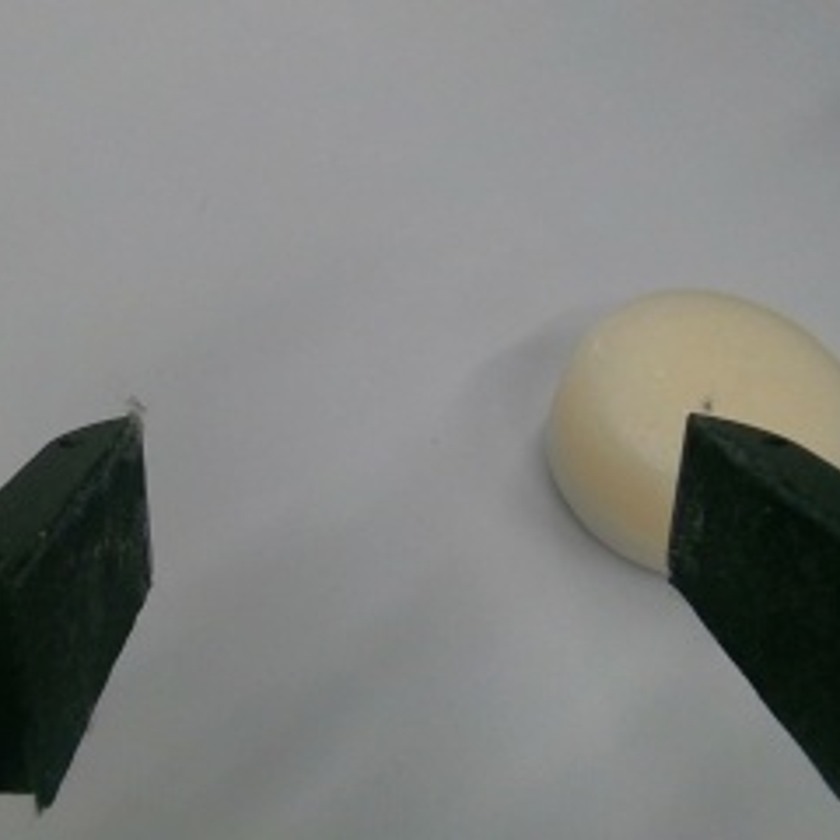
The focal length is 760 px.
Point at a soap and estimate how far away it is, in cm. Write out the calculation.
Pixel: (691, 351)
Edge pixels: (555, 482), (825, 349)
Size in the image = √((825 − 555)² + (482 − 349)²) = 301 px
Real size ≈ 6.7 cm
Distance from the camera = focal length × real size / size in the image = 760 × 6.7 / 301 = 16.9 cm
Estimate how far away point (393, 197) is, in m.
0.249
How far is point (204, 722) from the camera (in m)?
0.154
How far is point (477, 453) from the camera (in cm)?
19.3
